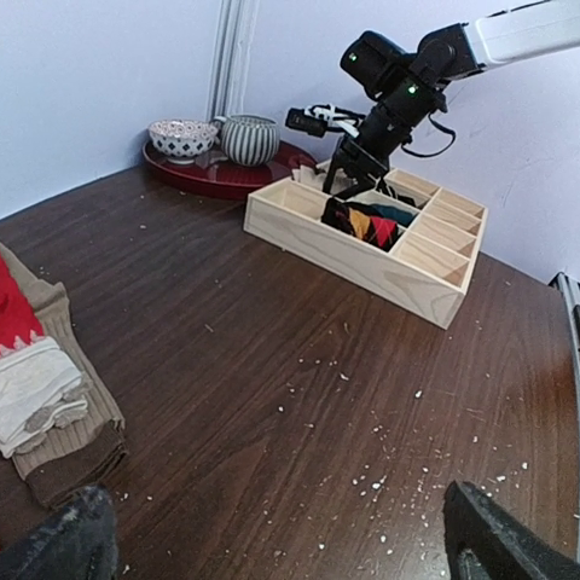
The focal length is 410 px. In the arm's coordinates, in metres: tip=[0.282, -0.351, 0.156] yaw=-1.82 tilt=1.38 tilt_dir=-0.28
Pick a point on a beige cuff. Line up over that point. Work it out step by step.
Beige cuff: pixel (25, 389)
Going straight down, the gripper lands: below the picture
Error right in the picture: about -0.158 m
Error up in the picture: about 0.109 m
Picture right, in the arm's axes = (cos(yaw), sin(yaw)) = (cos(-1.82), sin(-1.82)) = (-0.247, -0.969)
Picture up, in the arm's axes = (-sin(yaw), cos(yaw)) = (0.969, -0.247)
Move = error right * picture right + error up * picture up = -0.158 * (-0.247, -0.969) + 0.109 * (0.969, -0.247) = (0.145, 0.126) m
Goal = tip + move = (0.282, -0.351) + (0.145, 0.126) = (0.427, -0.225) m
Distance to move = sqrt(0.145^2 + 0.126^2) = 0.192 m
Lined up before moving (within 0.02 m)? 0.192 >= 0.02, so no
